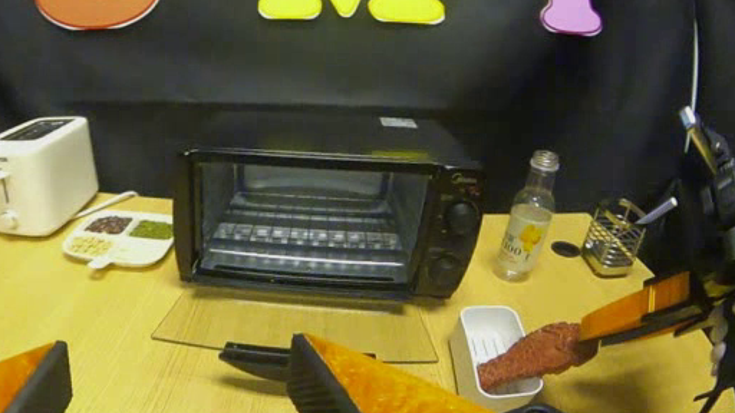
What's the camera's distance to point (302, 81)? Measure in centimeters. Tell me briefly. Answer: Seen from the camera, point (302, 81) lies at a depth of 77.0 centimeters.
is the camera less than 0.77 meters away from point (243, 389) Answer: yes
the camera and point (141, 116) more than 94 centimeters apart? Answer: no
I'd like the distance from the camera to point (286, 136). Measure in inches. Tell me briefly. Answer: Relative to the camera, point (286, 136) sits at a depth of 20.1 inches.
